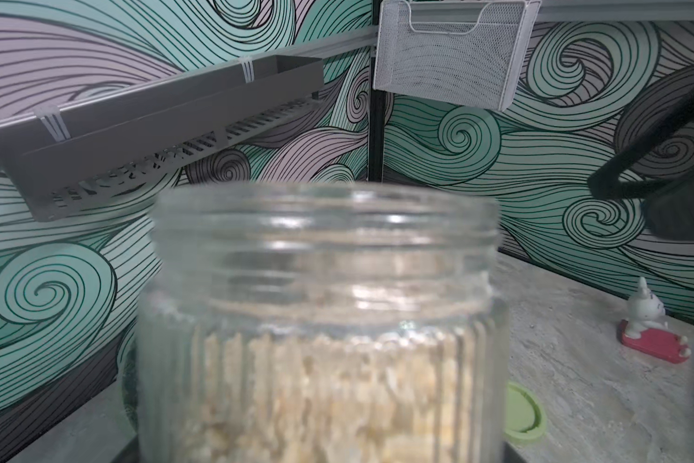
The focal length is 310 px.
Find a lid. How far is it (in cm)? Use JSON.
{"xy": [525, 413], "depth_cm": 43.1}
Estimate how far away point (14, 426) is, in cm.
47.3
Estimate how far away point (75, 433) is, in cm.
47.3
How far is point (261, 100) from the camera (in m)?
0.405
